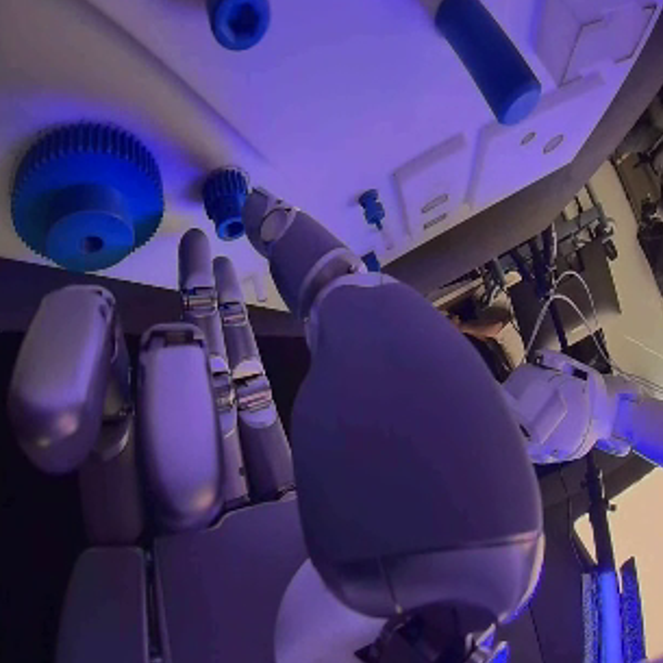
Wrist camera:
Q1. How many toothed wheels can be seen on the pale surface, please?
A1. Two

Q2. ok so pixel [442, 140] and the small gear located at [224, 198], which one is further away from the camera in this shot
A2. Pixel [442, 140]

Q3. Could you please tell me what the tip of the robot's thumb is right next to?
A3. The small blue gear

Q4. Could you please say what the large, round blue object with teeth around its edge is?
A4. A gear

